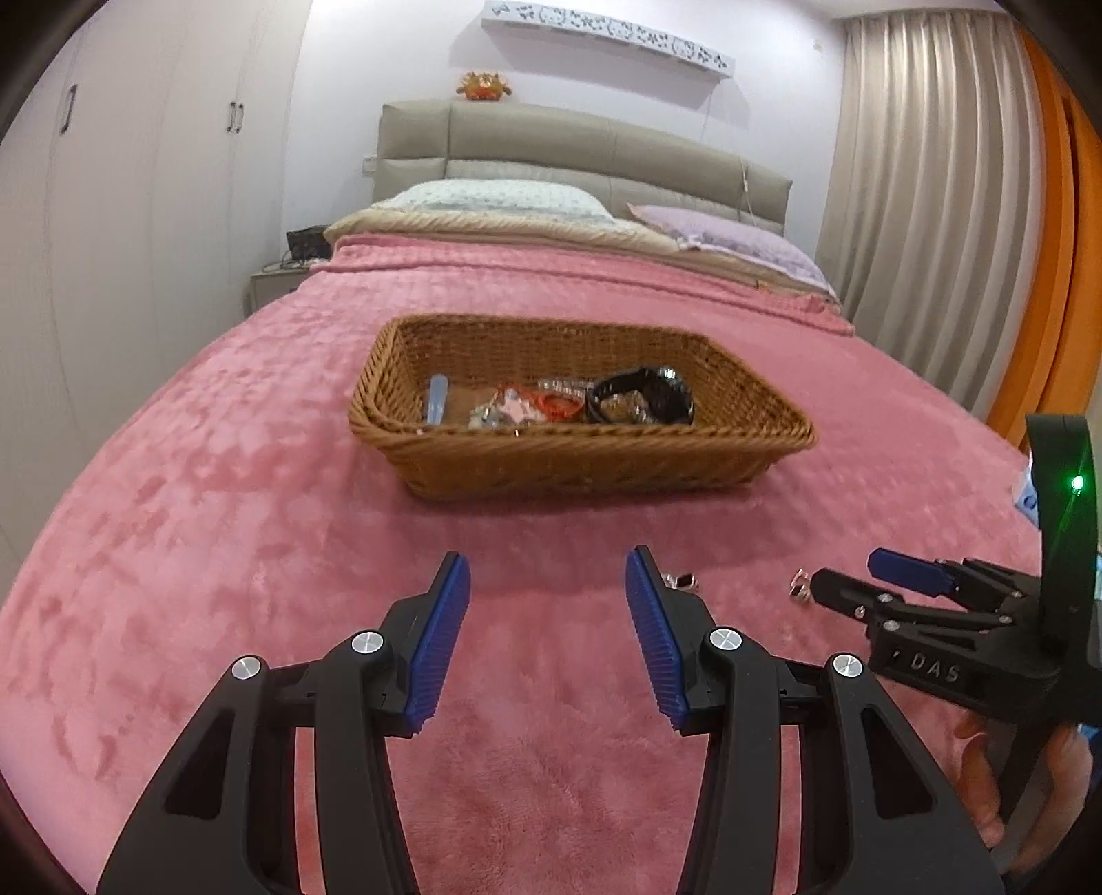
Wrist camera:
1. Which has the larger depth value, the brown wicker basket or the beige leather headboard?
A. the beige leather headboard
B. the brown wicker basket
A.
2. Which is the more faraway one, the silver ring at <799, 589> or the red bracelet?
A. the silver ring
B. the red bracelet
B.
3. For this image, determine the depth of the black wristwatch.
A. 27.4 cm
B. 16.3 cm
A.
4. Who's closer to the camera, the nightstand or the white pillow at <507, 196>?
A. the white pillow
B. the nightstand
A.
